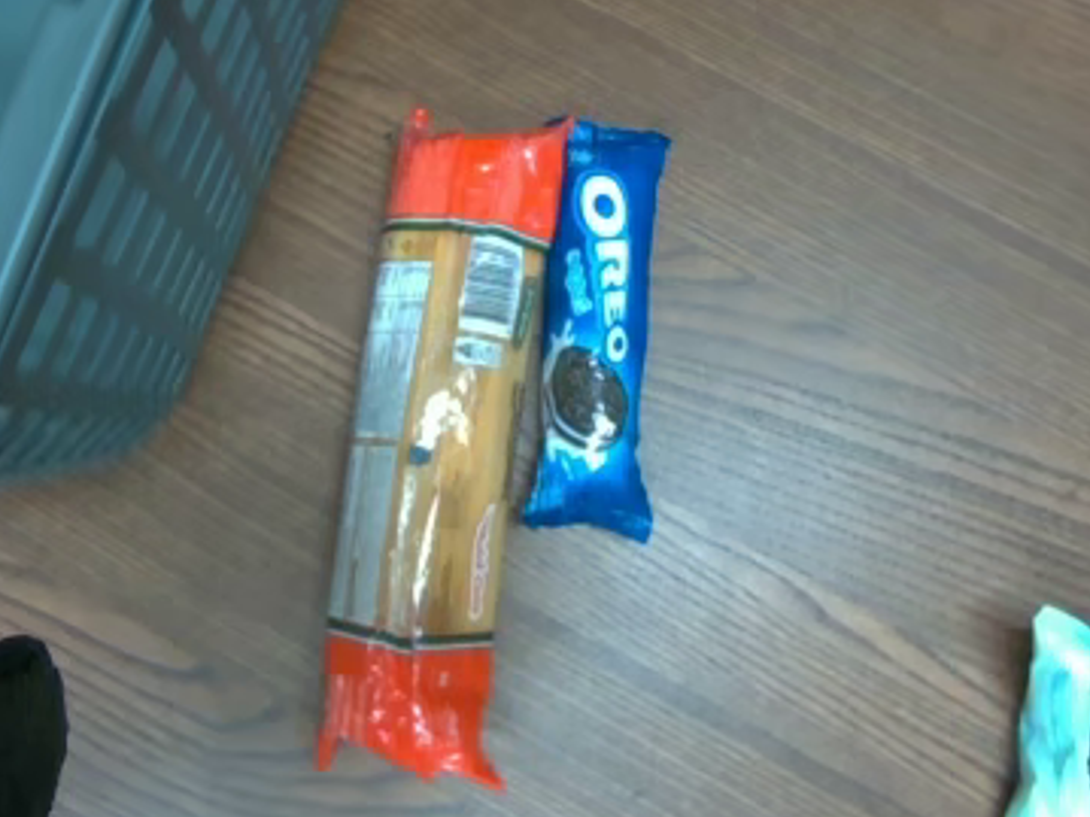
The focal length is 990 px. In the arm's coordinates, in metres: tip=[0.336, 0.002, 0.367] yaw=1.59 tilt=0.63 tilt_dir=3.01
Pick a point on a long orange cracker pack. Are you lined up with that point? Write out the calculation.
Long orange cracker pack: at (478, 180)
Spot straight below the gripper: (476, 556)
Error right in the picture ≈ -0.004 m
Error up in the picture ≈ 0.165 m
Picture right, in the arm's axes = (cos(yaw), sin(yaw)) = (cos(1.59), sin(1.59)) = (-0.019, 1.000)
Picture up, in the arm's axes = (-sin(yaw), cos(yaw)) = (-1.000, -0.019)
Move = error right × picture right + error up × picture up = -0.004 × (-0.019, 1.000) + 0.165 × (-1.000, -0.019) = (-0.165, -0.007) m
New position = tip + move = (0.336, 0.002) + (-0.165, -0.007) = (0.171, -0.005) m
Distance to move = √((-0.165)² + (-0.007)²) = 0.165 m
Lined up (within 0.02 m)? 0.165 ≥ 0.02, so no
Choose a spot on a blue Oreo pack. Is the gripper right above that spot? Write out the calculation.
Blue Oreo pack: at (593, 493)
Spot straight below the gripper: (476, 556)
Error right in the picture ≈ 0.051 m
Error up in the picture ≈ 0.027 m
Picture right, in the arm's axes = (cos(yaw), sin(yaw)) = (cos(1.59), sin(1.59)) = (-0.019, 1.000)
Picture up, in the arm's axes = (-sin(yaw), cos(yaw)) = (-1.000, -0.019)
Move = error right × picture right + error up × picture up = 0.051 × (-0.019, 1.000) + 0.027 × (-1.000, -0.019) = (-0.028, 0.050) m
New position = tip + move = (0.336, 0.002) + (-0.028, 0.050) = (0.308, 0.052) m
Distance to move = √((-0.028)² + 0.050²) = 0.057 m
Lined up (within 0.02 m)? 0.057 ≥ 0.02, so no
